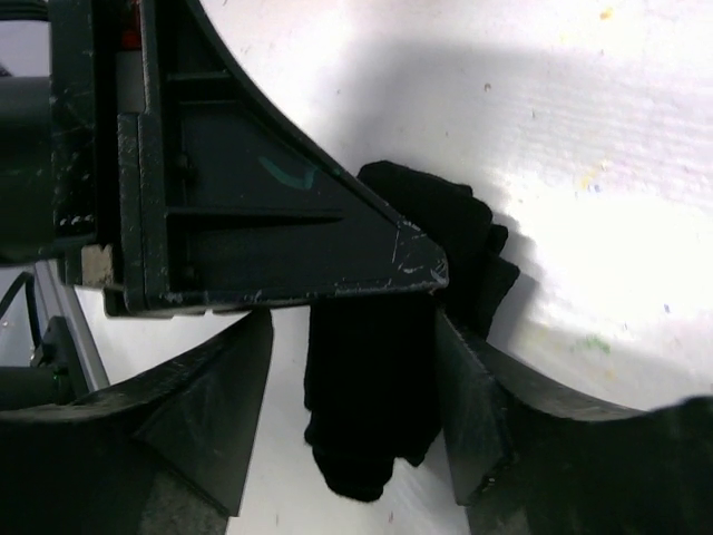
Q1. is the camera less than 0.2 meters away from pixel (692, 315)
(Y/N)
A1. Y.

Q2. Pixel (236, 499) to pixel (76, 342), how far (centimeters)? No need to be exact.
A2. 35 centimeters.

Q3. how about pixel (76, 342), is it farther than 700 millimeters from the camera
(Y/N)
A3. N.

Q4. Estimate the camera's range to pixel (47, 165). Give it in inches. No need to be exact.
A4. 4 inches.

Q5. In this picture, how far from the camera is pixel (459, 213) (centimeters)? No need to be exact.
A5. 14 centimeters.

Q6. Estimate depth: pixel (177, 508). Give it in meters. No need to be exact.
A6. 0.08 meters.

